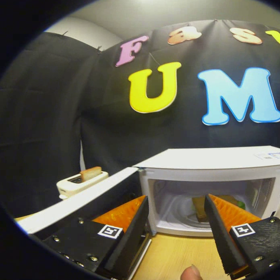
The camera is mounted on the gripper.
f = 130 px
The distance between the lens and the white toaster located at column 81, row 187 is 0.359 m.
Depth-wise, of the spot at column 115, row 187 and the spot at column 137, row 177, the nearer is the spot at column 115, row 187.
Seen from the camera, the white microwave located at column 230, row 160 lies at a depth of 0.220 m.
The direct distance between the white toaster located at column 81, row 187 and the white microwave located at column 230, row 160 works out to 0.413 m.
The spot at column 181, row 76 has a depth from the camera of 0.550 m.
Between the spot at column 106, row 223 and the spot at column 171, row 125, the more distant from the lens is the spot at column 171, row 125.
